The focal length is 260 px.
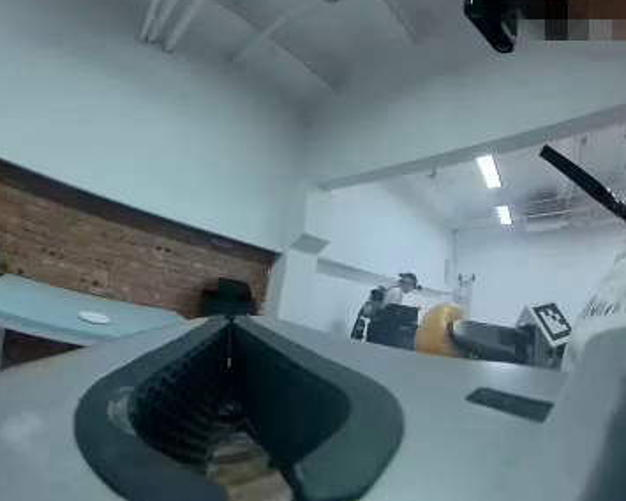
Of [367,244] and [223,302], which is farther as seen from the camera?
[367,244]

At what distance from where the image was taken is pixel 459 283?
22.345 ft

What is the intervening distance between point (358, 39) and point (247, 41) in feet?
3.444

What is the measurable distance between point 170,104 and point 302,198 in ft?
4.813

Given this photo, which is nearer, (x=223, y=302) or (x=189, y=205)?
(x=189, y=205)

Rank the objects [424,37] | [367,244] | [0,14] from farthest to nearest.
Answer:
[367,244], [424,37], [0,14]

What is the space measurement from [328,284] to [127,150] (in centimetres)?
255.2

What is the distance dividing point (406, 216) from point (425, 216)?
1.059 m

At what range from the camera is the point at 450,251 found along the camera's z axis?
23.150ft

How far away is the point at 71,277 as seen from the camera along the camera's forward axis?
4.223 feet

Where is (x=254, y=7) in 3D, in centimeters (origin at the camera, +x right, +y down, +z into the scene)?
(-34.0, -197.4, 160.7)

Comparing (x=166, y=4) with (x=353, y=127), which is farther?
(x=353, y=127)

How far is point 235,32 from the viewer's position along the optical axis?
1.749m

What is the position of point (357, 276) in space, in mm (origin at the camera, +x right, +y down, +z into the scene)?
(576, 336, 3705)

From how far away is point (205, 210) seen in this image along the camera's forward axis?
1.924 metres

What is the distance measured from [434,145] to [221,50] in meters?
2.030

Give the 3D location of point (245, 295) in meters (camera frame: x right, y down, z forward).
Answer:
(-0.536, 0.386, 2.211)

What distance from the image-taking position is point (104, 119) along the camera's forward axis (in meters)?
1.251

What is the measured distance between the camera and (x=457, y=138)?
5.913 ft

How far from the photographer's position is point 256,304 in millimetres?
2527

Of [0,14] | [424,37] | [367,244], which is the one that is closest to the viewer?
[0,14]

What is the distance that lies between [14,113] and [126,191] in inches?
35.77

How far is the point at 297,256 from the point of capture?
2639mm
